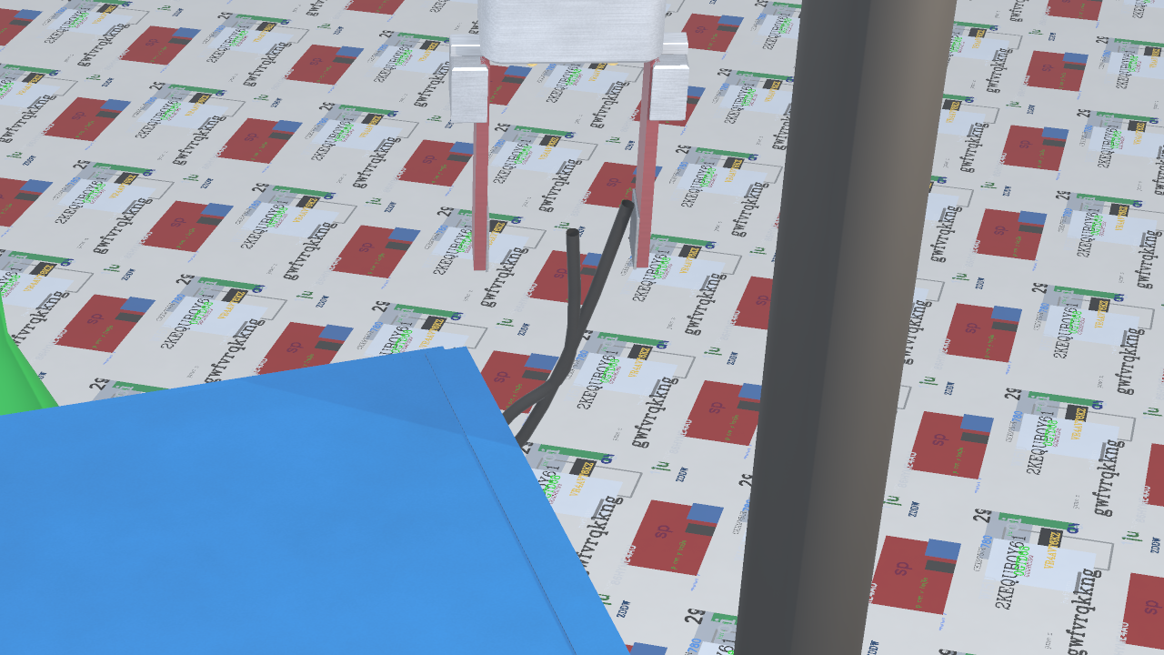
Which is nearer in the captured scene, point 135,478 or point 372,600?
point 372,600

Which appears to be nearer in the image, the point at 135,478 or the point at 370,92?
the point at 135,478

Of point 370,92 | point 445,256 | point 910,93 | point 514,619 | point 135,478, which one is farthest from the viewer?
point 370,92

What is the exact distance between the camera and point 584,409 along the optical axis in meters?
3.30

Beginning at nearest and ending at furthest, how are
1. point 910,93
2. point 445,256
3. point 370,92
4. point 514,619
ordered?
1. point 910,93
2. point 514,619
3. point 445,256
4. point 370,92

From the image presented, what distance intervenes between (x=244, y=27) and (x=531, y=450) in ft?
4.42

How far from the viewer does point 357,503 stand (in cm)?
88.4

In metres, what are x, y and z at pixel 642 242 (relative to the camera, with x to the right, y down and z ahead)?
(0.027, -0.038, 1.186)

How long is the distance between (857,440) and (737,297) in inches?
105.71

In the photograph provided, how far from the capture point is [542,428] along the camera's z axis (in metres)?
3.26

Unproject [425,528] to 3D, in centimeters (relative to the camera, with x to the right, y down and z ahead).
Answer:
(-5.2, 6.6, 87.2)

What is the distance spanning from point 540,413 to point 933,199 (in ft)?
8.48

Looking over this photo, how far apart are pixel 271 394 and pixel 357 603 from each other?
13.1 cm

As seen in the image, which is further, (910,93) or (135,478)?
(135,478)

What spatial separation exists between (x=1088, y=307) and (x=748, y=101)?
0.76m

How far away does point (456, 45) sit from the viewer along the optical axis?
1118 mm

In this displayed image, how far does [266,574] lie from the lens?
849 millimetres

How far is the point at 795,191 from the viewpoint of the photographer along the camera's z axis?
0.81 metres

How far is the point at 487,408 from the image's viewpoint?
0.93 meters

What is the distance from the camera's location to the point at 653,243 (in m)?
3.67

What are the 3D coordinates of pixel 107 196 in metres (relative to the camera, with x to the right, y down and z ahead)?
(-0.678, -0.188, 3.792)

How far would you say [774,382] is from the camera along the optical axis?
0.85m
